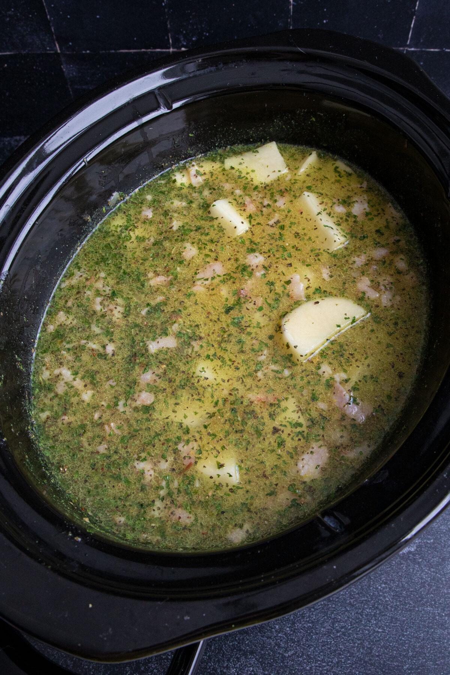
dist the white potato slice at (x=318, y=324) to the spot at pixel (x=73, y=430) = 15.5 centimeters.
the white potato slice at (x=318, y=324) depth (from camera) = 37.8 centimeters.
spatial distance the soup in pot at (x=228, y=348) to the spot at pixel (x=198, y=475) = 7.5 centimeters.
the soup in pot at (x=228, y=348) observed depth = 37.7 centimeters.
point-to-point distance the spot at pixel (x=209, y=84)–the spot at pixel (x=379, y=351) = 18.7 centimeters.
